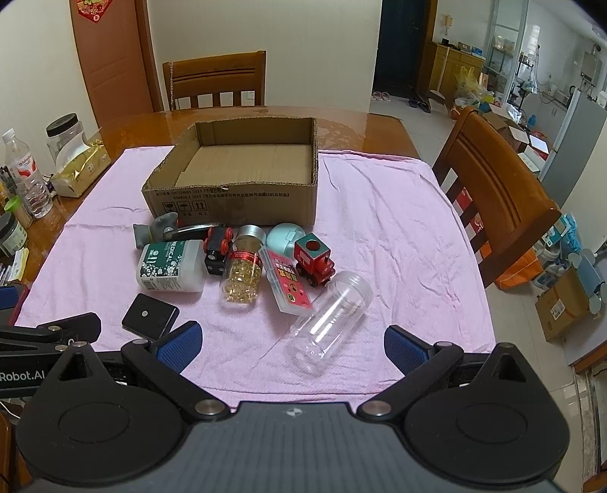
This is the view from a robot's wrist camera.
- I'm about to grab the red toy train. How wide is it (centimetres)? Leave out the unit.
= 5.8
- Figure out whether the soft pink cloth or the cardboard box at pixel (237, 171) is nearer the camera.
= soft pink cloth
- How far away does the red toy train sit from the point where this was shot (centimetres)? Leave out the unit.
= 32.8
